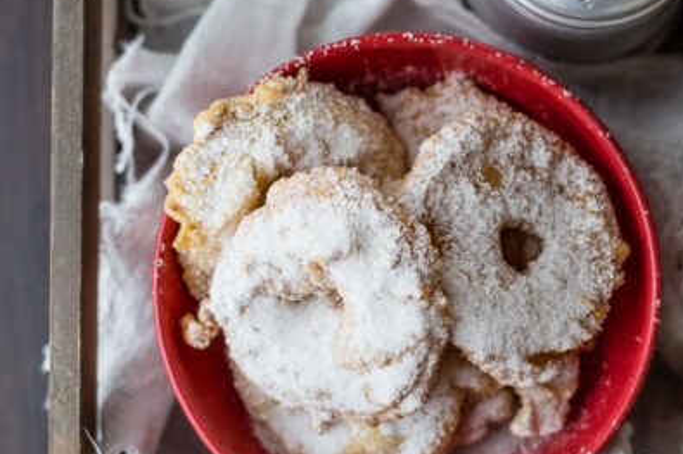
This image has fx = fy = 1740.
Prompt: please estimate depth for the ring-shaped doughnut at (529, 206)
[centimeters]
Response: Approximately 55.5 cm.

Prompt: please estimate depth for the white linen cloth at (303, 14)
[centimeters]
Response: Approximately 61.6 cm.

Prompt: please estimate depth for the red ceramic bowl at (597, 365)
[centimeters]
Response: Approximately 58.7 cm.

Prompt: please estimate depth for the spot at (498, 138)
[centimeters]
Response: Approximately 55.8 cm.

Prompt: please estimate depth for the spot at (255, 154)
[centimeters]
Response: Approximately 54.7 cm.

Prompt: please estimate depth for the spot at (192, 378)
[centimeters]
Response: Approximately 56.3 cm.

